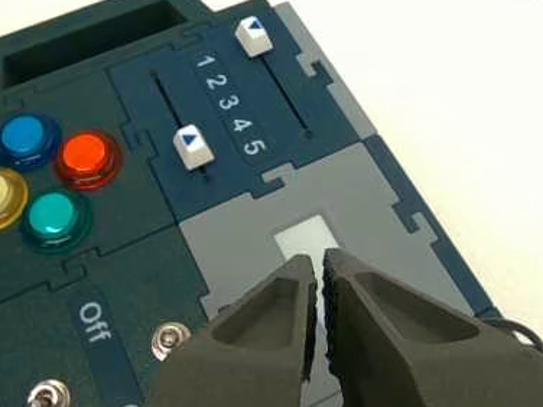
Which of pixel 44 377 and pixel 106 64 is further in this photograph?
pixel 106 64

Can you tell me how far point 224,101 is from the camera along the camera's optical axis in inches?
12.43

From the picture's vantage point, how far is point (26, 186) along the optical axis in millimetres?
296

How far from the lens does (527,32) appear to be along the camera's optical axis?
44.7 centimetres

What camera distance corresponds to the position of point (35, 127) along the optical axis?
300mm

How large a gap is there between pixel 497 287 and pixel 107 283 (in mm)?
226

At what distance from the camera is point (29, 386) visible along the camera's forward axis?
0.260 metres

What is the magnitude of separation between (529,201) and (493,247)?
4.2cm

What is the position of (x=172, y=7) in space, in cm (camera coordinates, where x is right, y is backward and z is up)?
(-5.6, -34.5, 11.2)

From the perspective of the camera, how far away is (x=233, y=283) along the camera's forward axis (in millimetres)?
277

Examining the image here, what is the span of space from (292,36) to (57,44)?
13.0cm

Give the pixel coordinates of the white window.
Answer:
(299,238)

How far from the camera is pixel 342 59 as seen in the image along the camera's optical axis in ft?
1.431

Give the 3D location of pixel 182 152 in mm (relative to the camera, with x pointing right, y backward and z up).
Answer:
(-42, -293, 25)

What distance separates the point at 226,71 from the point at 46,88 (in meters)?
0.094

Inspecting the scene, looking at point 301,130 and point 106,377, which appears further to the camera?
point 301,130

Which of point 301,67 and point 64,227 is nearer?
point 64,227

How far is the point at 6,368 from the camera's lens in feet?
0.863
